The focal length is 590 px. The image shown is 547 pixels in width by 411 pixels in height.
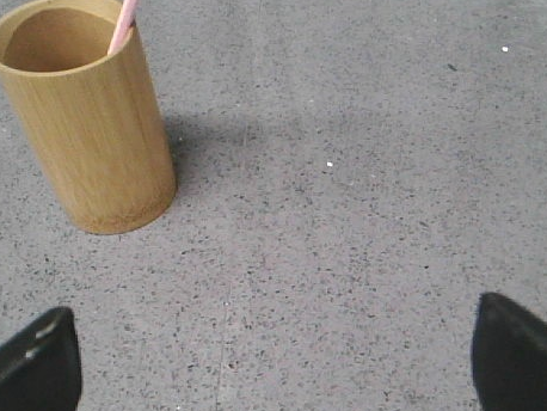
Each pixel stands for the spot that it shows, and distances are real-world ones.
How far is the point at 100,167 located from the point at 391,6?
1.134 feet

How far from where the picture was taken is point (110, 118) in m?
0.315

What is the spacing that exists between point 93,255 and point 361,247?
169mm

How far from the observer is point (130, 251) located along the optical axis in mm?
375

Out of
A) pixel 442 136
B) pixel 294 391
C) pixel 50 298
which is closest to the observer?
pixel 294 391

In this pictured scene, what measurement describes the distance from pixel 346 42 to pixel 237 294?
0.275 m

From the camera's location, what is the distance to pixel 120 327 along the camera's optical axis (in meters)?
0.340

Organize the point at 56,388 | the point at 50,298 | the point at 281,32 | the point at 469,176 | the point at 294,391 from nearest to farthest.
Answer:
the point at 56,388, the point at 294,391, the point at 50,298, the point at 469,176, the point at 281,32

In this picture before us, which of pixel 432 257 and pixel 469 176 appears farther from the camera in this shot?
pixel 469 176

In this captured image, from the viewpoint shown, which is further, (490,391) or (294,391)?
(294,391)

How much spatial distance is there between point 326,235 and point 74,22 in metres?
0.201

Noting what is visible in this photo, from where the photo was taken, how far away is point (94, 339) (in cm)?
33.6

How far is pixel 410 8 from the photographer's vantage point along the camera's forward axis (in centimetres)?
55.1

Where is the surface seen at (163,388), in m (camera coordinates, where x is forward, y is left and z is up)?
(0.316, 0.058, -0.097)

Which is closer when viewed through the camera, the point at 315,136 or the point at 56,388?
the point at 56,388

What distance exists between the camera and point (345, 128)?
1.459 ft

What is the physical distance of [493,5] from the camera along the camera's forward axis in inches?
21.54

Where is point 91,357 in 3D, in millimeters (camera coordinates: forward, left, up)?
(329, 100, -84)

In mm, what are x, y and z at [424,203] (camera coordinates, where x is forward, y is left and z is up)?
(392, -100, 1)

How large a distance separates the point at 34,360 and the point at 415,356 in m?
0.261

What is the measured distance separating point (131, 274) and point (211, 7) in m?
0.313

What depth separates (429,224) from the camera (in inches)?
14.97

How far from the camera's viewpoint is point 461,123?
44.2cm
